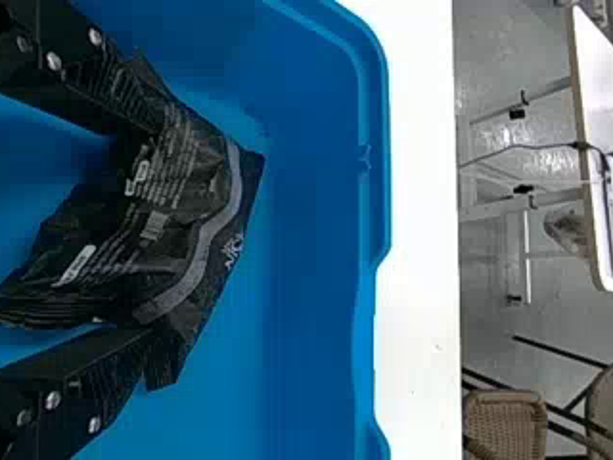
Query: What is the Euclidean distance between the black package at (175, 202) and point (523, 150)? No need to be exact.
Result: approximately 248 centimetres
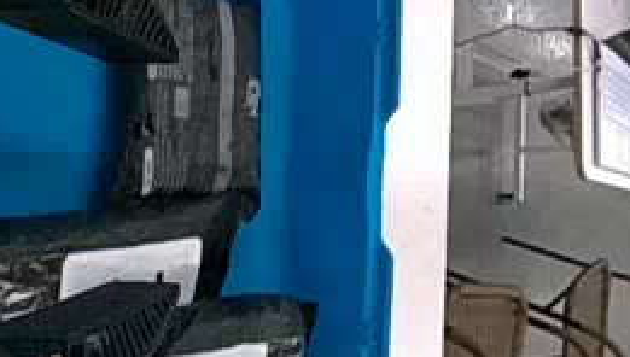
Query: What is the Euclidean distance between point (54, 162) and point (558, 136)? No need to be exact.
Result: approximately 138 centimetres
